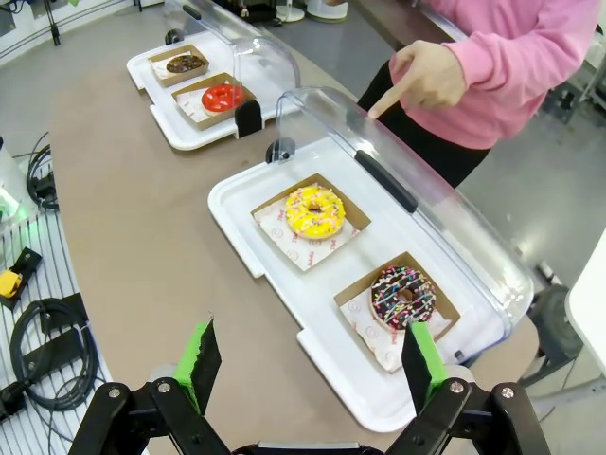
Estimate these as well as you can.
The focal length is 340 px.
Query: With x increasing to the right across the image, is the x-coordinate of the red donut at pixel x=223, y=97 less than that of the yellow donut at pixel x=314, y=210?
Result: yes
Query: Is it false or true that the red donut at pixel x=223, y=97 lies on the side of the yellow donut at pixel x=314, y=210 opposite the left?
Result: false
